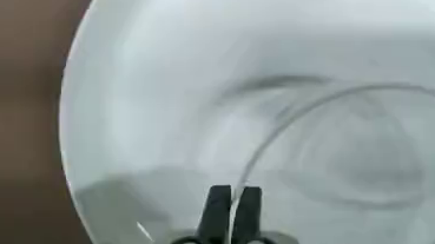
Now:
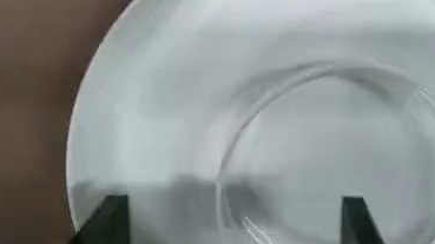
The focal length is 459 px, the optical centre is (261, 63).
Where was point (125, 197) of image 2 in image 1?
on the gripper
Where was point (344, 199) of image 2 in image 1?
on the gripper
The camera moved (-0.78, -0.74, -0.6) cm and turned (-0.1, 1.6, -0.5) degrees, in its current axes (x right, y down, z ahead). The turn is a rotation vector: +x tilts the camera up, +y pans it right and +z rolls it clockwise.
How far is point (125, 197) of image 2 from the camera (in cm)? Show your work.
Match in image 1: it moves with the camera, so can't triangulate
Depth: about 14.4 cm
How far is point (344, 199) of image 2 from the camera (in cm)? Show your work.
Match in image 1: it moves with the camera, so can't triangulate
Depth: about 14.1 cm
